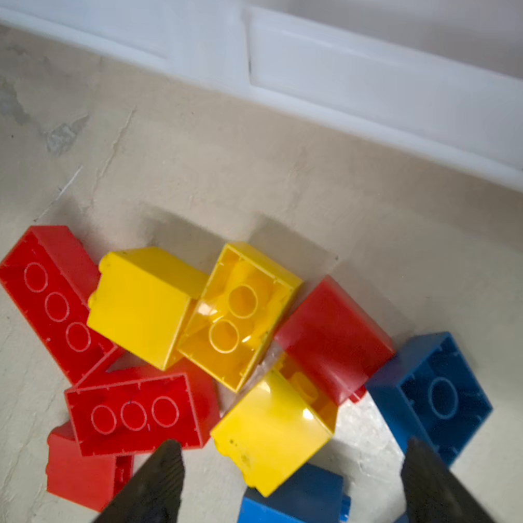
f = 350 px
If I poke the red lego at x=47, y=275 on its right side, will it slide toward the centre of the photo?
No.

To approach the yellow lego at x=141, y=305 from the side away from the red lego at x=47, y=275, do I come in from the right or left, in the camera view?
Right.

